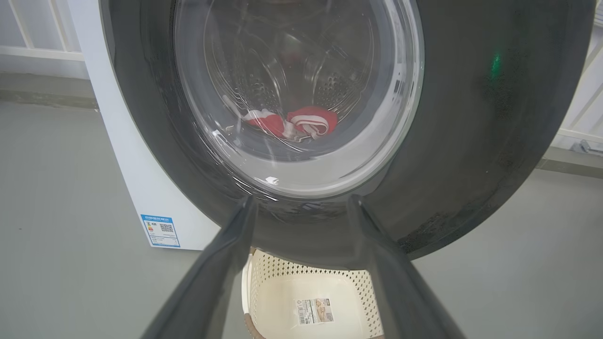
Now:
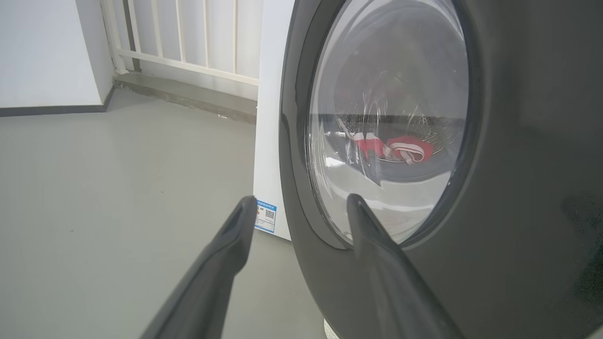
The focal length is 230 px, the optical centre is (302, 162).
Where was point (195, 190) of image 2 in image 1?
[70, 215]
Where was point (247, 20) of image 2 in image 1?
out of view
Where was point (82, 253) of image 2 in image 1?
out of view
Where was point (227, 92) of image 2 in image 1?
hidden
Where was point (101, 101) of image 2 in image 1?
out of view
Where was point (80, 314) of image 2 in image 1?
out of view
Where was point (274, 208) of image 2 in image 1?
[169, 220]
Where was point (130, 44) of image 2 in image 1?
out of view
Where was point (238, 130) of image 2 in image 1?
hidden
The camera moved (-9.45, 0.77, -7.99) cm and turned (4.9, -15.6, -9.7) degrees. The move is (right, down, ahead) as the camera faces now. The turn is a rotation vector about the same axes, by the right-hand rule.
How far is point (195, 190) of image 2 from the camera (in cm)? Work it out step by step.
Same point in image 1: (70, 215)
Lens distortion: too large to triangulate
Estimated depth ≈ 84.2 cm
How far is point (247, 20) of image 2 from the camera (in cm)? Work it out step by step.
Same point in image 1: out of view, so can't triangulate
Estimated depth ≈ 100.8 cm
